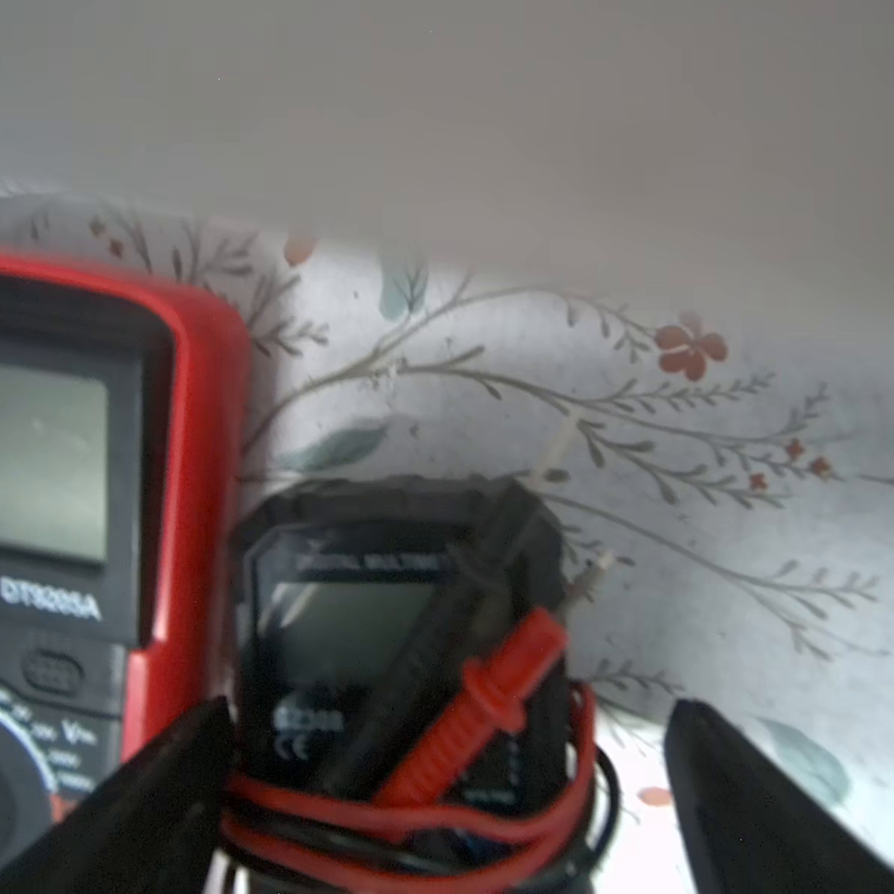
| the red multimeter from fingertips, gripper axes | 3.4 inches to the left, 2.0 inches up and 1.0 inches forward |
